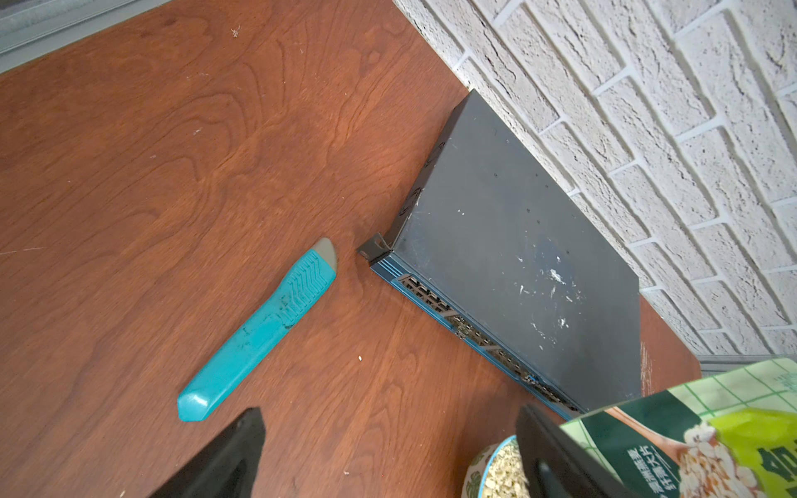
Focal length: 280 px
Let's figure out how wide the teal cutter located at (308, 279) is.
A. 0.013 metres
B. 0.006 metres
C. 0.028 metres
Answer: C.
